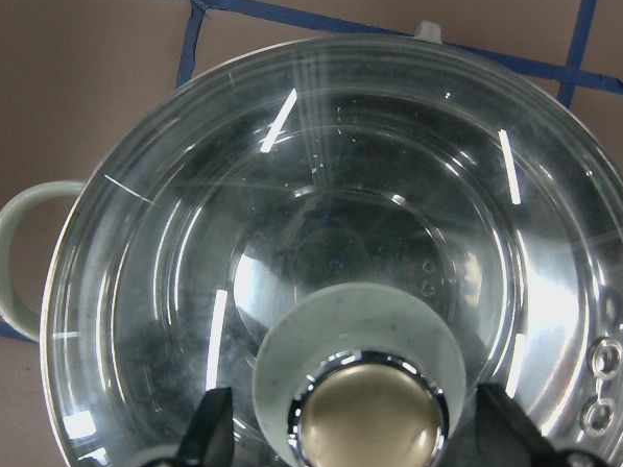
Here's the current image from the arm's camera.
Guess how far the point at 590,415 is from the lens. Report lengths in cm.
about 19.2 centimetres
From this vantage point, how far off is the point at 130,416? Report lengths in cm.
about 20.2 centimetres
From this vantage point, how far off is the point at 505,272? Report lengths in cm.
about 24.6 centimetres
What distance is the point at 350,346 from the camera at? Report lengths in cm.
about 13.7 centimetres
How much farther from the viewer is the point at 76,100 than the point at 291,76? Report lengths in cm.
about 12.7 centimetres
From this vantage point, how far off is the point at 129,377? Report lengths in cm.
about 20.4 centimetres
